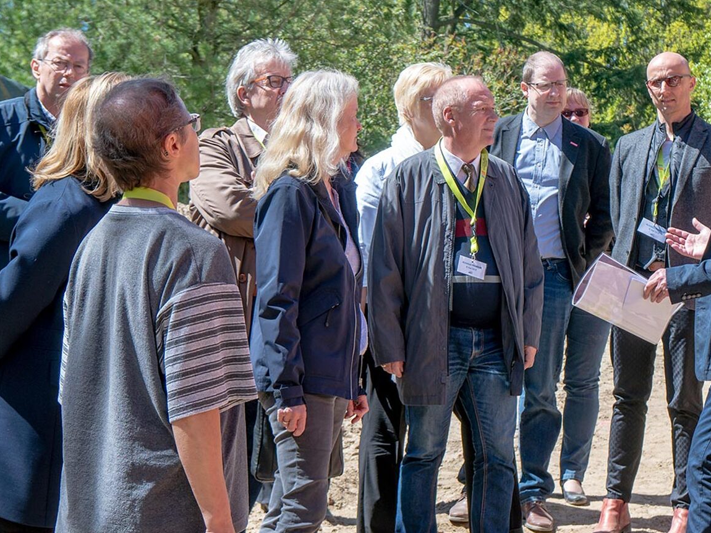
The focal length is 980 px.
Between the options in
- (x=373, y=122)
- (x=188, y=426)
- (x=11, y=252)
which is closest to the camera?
(x=188, y=426)

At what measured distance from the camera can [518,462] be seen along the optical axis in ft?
22.2

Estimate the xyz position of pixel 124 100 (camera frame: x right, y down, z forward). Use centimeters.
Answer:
(-54, -39, 233)

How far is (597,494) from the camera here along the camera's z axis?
5.91 metres

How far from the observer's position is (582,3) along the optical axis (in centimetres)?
2058

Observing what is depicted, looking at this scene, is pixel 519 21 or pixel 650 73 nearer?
pixel 650 73

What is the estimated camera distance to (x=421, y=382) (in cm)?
409

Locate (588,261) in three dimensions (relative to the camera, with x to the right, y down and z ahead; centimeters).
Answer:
(133, -3, 556)

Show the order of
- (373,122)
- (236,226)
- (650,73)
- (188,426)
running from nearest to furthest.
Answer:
(188,426), (236,226), (650,73), (373,122)

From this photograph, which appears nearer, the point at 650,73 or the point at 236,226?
the point at 236,226

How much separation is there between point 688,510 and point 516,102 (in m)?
11.4

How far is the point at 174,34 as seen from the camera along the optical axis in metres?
10.7

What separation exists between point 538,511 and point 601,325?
108cm

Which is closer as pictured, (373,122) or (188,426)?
(188,426)

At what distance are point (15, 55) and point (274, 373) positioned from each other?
317 inches

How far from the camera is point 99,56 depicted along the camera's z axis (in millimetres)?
10070

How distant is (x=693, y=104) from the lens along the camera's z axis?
25.9 metres

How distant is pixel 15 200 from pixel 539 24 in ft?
62.9

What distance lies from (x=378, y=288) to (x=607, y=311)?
3.48ft

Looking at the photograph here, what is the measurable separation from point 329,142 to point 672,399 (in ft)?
8.09

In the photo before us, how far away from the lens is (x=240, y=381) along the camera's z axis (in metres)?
2.29

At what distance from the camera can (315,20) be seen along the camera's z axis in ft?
37.9

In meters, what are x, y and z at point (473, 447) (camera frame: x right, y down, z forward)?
(0.52, 0.79, 4.30)
